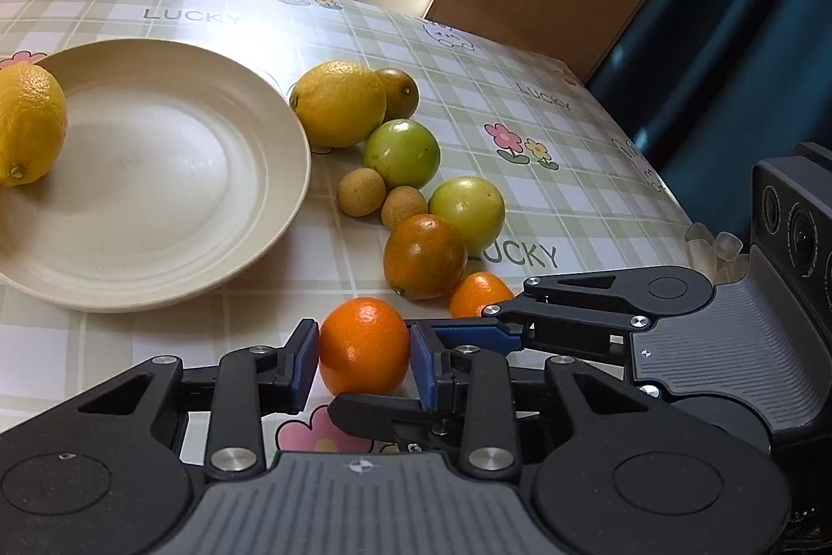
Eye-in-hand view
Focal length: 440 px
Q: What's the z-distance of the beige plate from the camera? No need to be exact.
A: 219 mm
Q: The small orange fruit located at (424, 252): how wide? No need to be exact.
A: 40 mm
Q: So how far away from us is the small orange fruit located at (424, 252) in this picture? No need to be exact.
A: 206 mm
